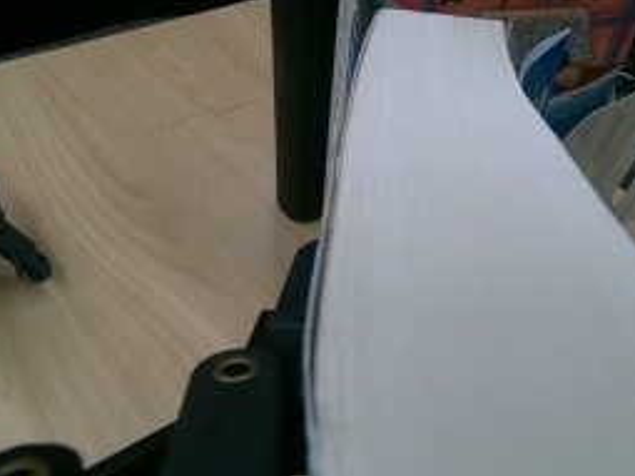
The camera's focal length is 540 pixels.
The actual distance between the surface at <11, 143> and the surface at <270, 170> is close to 202 millimetres.
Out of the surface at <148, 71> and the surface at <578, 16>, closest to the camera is the surface at <578, 16>.
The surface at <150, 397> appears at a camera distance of 324 millimetres.
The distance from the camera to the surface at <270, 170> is 450 millimetres.
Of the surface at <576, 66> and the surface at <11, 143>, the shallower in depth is the surface at <576, 66>.
